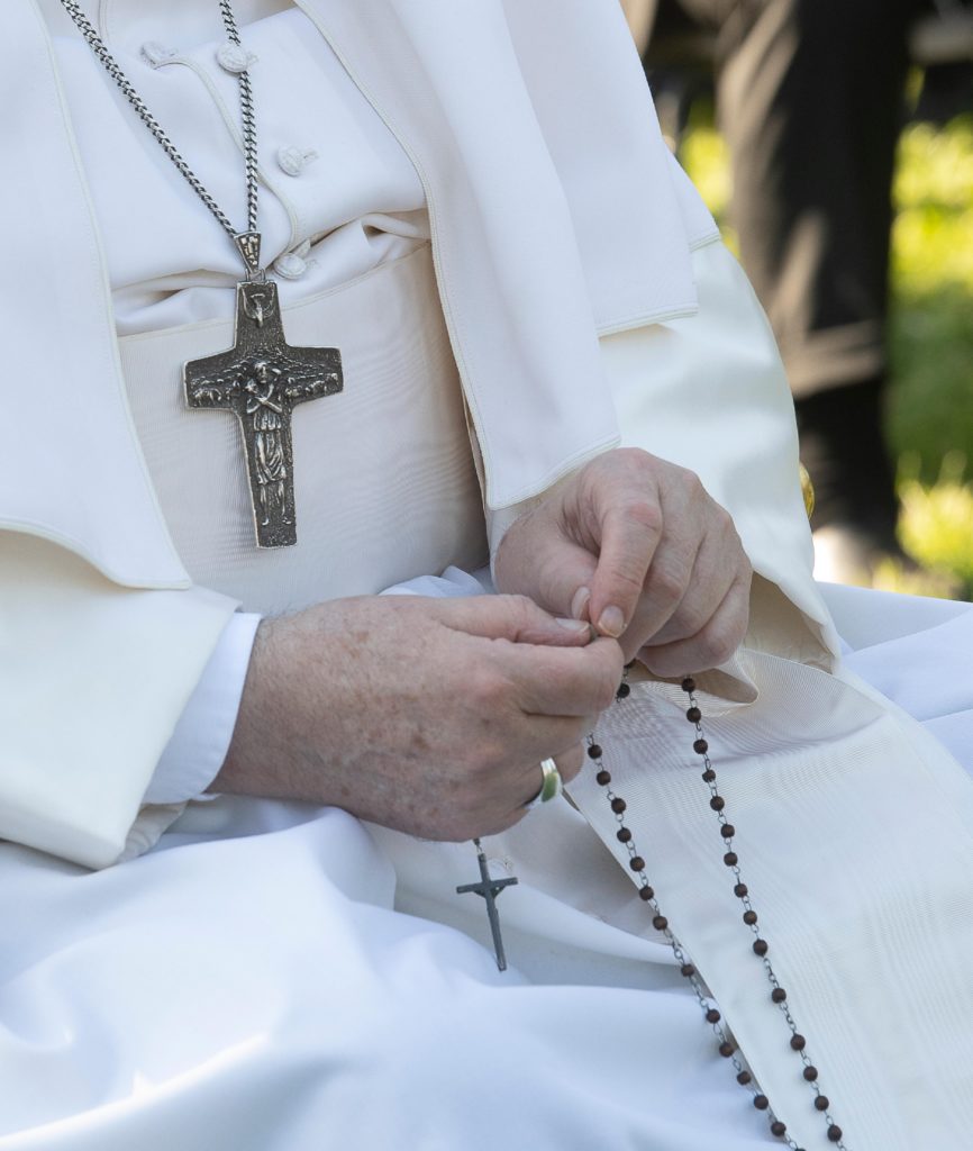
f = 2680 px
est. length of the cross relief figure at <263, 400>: 9.8 centimeters.
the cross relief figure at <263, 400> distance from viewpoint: 99.2 centimeters.
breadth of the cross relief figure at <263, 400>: 5.6 centimeters.
